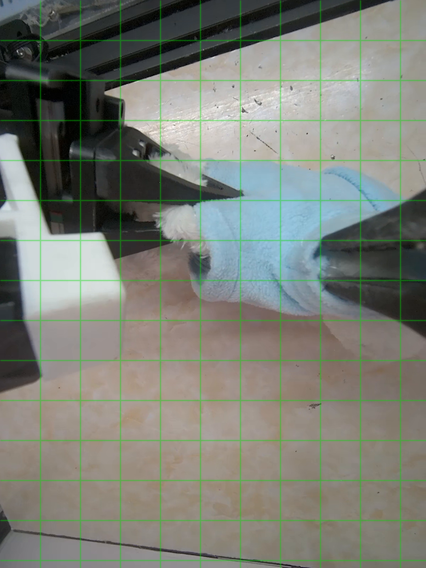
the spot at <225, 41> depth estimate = 21.7 cm
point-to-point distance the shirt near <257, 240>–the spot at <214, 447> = 36.1 cm
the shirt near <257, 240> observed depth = 11.5 cm
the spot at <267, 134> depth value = 23.7 cm
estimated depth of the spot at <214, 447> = 36.7 cm
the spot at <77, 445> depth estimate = 41.2 cm
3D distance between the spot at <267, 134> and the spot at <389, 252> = 21.4 cm
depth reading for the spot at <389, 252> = 7.9 cm
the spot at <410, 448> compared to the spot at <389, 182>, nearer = the spot at <389, 182>
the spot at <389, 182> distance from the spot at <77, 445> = 55.7 cm
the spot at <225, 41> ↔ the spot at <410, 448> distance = 50.1 cm
